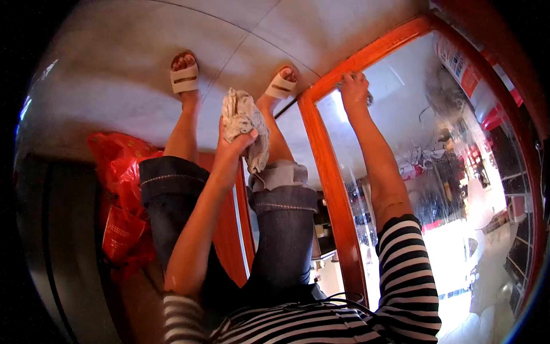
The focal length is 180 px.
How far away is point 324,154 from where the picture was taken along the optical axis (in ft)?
1.735

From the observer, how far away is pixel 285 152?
48.5cm

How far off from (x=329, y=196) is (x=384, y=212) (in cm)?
25.3

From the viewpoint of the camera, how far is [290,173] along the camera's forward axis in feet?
1.262

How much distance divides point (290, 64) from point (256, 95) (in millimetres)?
174

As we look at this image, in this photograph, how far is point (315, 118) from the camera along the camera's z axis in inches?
22.16

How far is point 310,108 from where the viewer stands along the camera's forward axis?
57.7 centimetres

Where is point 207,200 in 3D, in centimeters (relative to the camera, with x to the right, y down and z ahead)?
(-12.3, 3.3, 26.1)

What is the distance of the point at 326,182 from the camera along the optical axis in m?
0.518

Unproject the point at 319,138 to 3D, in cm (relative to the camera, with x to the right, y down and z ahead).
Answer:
(10.9, -13.0, 54.5)

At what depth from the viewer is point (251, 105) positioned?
0.257 meters

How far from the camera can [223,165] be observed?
261 mm

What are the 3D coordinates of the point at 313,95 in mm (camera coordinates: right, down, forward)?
(100, -295, 570)

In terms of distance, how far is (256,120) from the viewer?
27.4 centimetres
